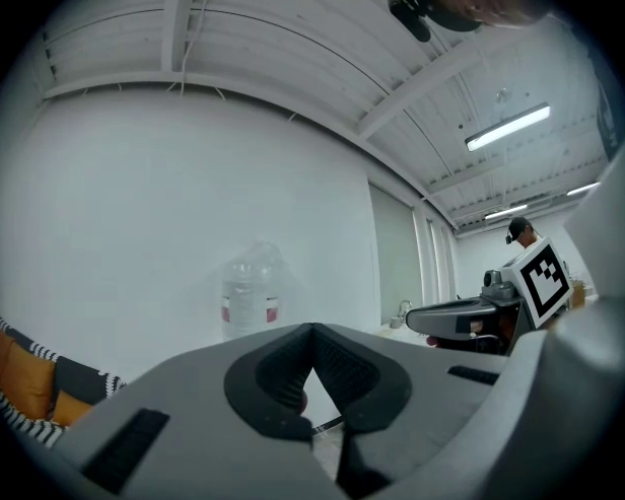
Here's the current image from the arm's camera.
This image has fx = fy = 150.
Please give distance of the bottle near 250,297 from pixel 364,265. 98.8cm.
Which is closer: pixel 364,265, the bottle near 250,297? The bottle near 250,297.
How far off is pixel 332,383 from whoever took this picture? 7.4cm.
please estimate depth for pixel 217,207 77.3cm.
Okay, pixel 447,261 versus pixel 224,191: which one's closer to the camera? Pixel 224,191.
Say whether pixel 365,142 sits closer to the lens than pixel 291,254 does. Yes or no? No.
